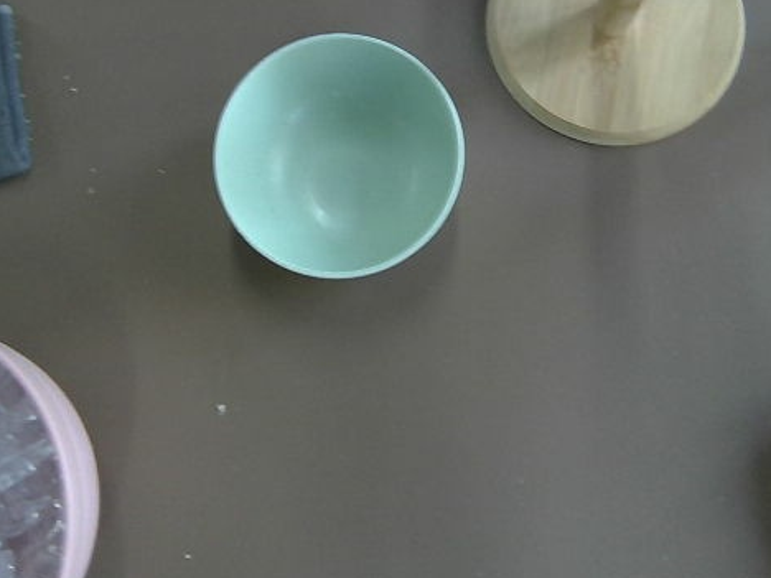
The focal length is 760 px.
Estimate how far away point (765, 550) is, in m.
0.398
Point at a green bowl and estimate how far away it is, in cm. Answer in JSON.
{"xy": [338, 153], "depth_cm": 45.6}
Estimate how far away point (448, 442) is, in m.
0.424
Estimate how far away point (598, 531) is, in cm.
40.8
